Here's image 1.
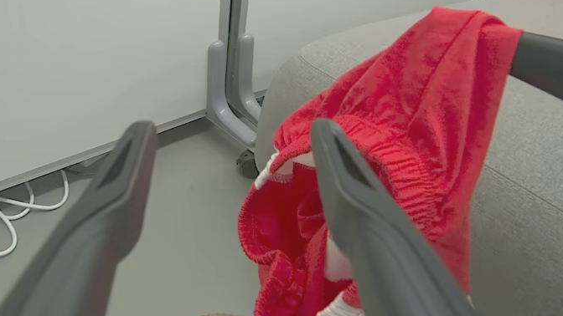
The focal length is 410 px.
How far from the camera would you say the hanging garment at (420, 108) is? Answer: roughly 18.1 centimetres
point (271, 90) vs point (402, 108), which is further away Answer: point (271, 90)
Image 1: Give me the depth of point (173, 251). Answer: roughly 71.2 centimetres
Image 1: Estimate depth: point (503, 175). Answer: roughly 41.9 centimetres
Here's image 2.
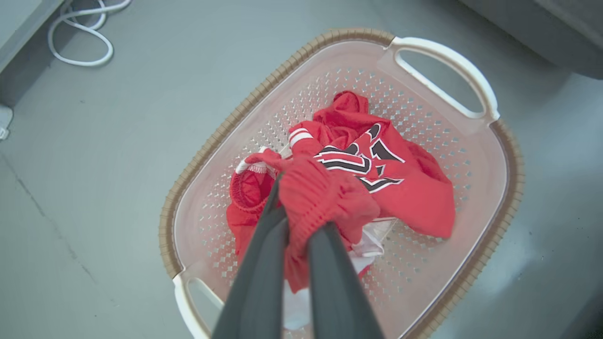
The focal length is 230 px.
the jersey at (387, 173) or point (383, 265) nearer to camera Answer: the jersey at (387, 173)
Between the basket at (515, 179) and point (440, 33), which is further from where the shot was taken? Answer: point (440, 33)
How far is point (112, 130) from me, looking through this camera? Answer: roughly 39.0 centimetres
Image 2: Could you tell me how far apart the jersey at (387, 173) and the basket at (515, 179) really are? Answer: roughly 10.3 centimetres
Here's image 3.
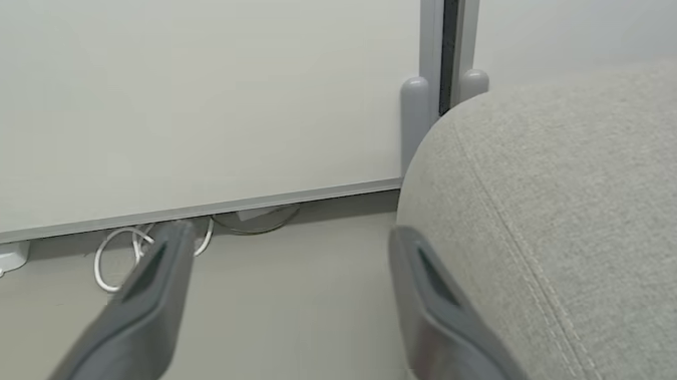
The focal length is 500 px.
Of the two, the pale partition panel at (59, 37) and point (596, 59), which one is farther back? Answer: point (596, 59)
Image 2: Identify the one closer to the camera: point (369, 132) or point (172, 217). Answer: point (172, 217)
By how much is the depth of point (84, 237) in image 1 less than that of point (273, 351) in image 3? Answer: 54.9 centimetres
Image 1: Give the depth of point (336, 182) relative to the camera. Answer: roughly 8.4 centimetres
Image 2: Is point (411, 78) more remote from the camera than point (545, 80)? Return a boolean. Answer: false
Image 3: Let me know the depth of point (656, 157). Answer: roughly 27.8 centimetres
